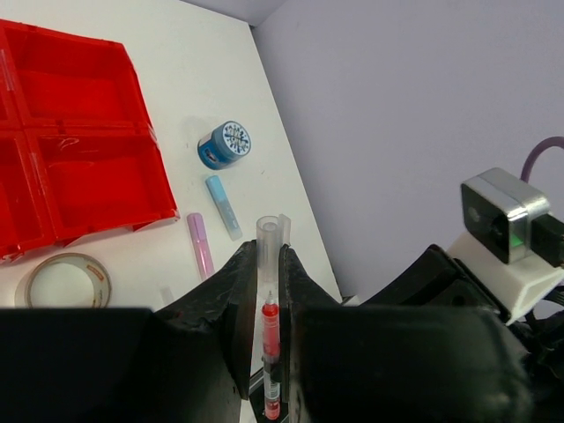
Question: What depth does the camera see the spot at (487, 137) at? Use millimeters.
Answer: ~613 millimeters

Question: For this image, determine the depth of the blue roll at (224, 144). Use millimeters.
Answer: ~563 millimeters

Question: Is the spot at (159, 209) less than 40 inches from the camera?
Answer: Yep

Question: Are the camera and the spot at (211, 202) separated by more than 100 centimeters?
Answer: Nope

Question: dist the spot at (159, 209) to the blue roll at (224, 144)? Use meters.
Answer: ~0.150 meters

